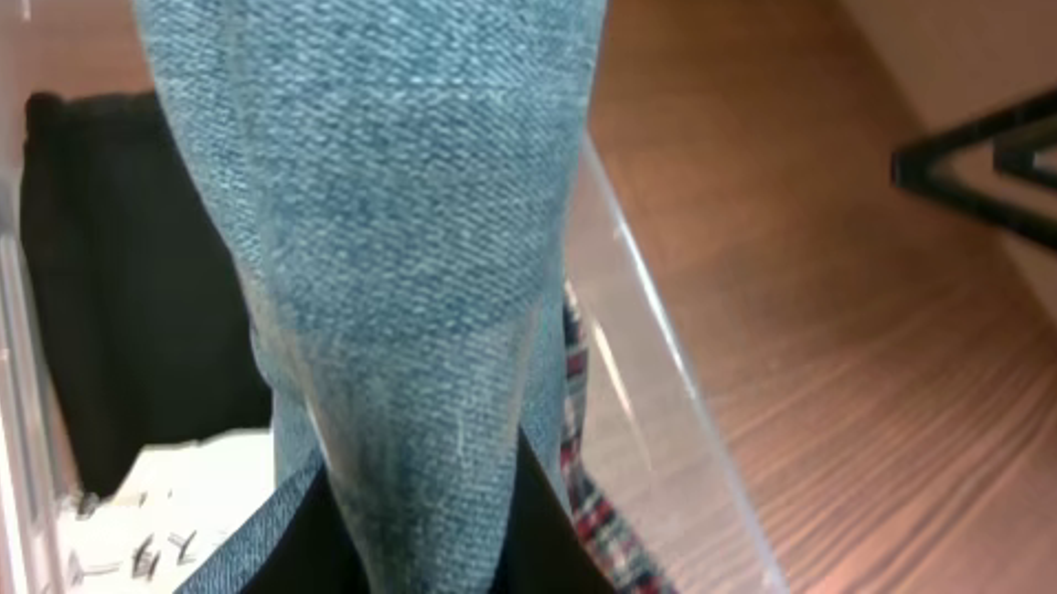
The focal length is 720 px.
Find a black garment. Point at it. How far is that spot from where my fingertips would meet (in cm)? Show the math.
Where the fingertips would meet: pixel (431, 452), depth ≈ 9.5 cm
Black garment: pixel (140, 305), depth ≈ 31.1 cm
Forward = object depth - fingertip depth = 31.1 - 9.5 = 21.6 cm
Right of the fingertips ≈ -12.9 cm
Down from the fingertips ≈ 1.3 cm
Straight-line distance = √(forward² + right² + down²) = √(21.6² + (-12.9)² + 1.3²) = 25.2 cm
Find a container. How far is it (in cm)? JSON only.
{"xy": [31, 16], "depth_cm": 29.2}
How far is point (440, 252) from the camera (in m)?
0.071
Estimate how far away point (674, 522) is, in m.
0.328
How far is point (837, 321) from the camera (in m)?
0.596
